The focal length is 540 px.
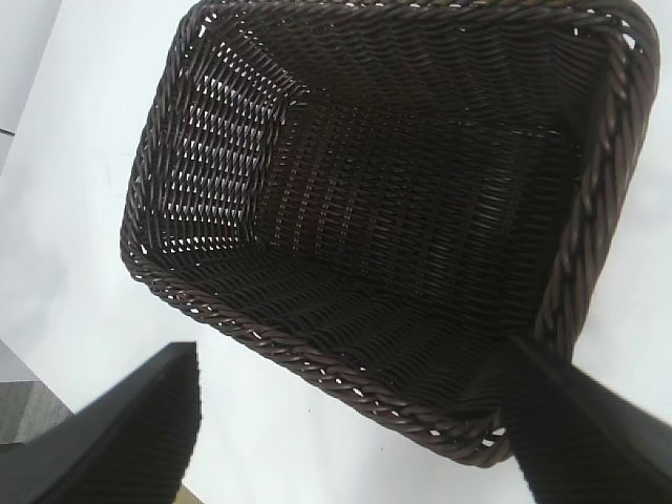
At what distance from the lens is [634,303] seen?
26.7 centimetres

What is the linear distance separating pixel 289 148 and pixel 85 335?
297 millimetres

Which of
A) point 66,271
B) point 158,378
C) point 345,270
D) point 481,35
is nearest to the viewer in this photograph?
point 158,378

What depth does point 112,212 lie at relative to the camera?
55.3cm

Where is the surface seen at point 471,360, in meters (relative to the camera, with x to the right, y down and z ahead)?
(0.065, 0.059, 0.266)

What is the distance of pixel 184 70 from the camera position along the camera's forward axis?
361 millimetres

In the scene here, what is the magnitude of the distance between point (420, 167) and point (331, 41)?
0.096m

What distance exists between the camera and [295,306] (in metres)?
0.294

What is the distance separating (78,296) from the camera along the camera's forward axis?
555mm

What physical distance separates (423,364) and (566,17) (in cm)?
15.7

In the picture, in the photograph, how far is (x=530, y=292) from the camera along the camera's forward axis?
11.73 inches

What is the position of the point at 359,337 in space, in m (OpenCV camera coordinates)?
(0.010, 0.047, 0.267)

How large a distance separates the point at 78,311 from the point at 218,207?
0.816 feet

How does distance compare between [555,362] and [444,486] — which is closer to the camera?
[555,362]

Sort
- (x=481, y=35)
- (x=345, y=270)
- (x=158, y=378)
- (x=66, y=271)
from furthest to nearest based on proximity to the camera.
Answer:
(x=66, y=271), (x=345, y=270), (x=481, y=35), (x=158, y=378)

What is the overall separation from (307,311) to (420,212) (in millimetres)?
102

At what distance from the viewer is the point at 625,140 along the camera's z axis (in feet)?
0.641

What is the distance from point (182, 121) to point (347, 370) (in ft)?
0.735

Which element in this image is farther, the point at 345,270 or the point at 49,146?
the point at 49,146

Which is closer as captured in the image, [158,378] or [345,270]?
[158,378]

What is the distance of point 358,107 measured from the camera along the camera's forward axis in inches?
15.21

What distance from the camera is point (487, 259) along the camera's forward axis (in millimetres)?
313

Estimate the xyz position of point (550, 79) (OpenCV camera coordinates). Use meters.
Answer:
(0.098, -0.075, 0.251)
